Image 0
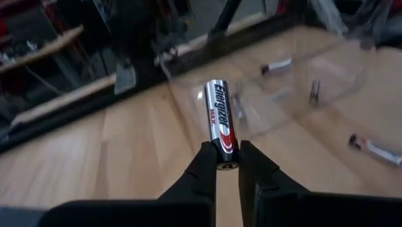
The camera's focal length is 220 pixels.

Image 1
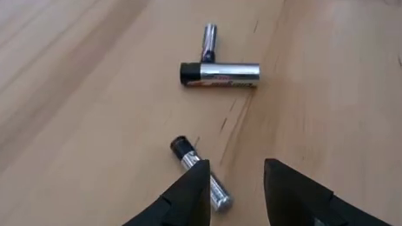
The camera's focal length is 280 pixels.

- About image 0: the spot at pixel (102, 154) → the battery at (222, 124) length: 290 mm
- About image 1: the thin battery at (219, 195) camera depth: 127 mm
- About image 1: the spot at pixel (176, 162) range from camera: 148 mm
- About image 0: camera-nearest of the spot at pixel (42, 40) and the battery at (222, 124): The battery at (222, 124)
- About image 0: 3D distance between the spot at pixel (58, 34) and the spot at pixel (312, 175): 3126 mm
